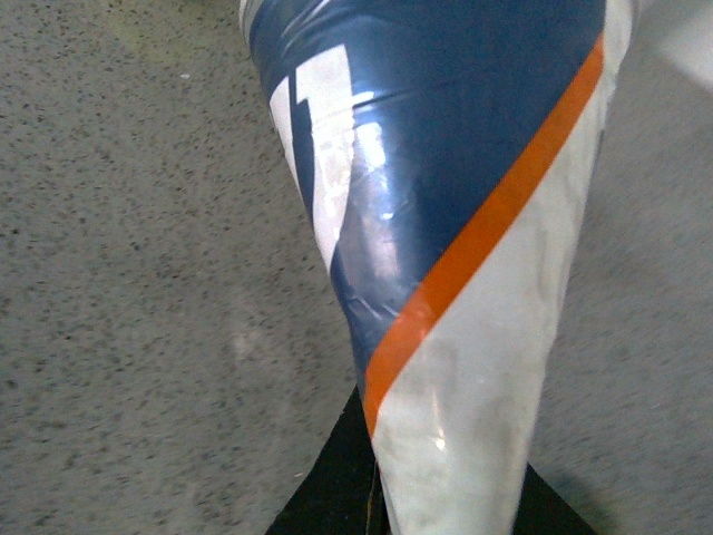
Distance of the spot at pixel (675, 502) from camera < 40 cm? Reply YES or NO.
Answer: YES
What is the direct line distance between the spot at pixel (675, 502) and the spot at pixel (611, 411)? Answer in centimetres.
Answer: Roughly 6.0 cm
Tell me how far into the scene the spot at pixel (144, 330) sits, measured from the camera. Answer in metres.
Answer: Roughly 0.191 m
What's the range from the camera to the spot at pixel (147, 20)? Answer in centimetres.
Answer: Roughly 23.3 cm
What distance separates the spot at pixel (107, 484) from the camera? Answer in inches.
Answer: Roughly 6.8 in
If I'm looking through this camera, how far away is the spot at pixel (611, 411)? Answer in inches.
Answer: Roughly 9.9 in
